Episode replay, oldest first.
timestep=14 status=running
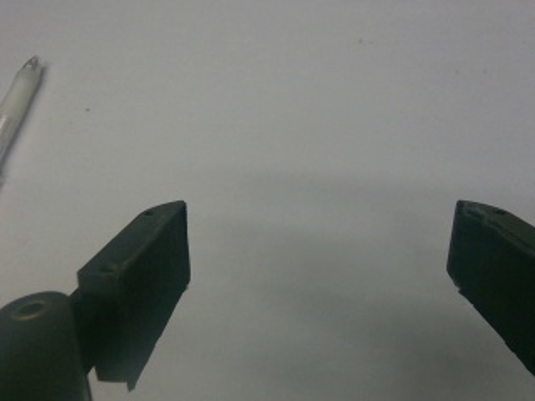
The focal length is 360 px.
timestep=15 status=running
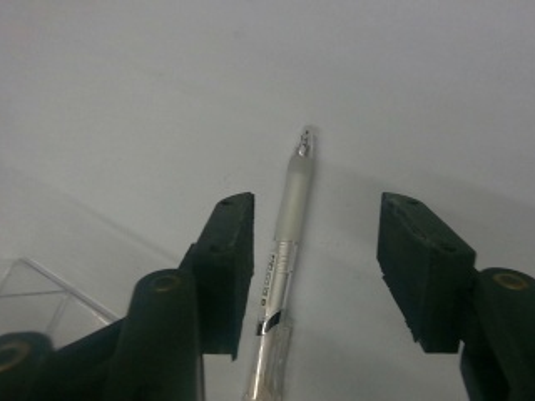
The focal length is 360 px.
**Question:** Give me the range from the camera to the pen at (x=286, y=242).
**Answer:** 15.5 cm.

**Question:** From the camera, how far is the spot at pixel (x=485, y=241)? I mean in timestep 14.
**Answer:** 8.2 cm.

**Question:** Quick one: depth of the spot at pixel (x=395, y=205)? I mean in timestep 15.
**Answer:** 9.3 cm.

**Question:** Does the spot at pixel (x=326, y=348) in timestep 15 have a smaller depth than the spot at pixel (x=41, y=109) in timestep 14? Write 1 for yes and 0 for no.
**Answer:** 1

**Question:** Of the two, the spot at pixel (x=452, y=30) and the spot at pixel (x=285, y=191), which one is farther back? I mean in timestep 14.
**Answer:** The spot at pixel (x=452, y=30).

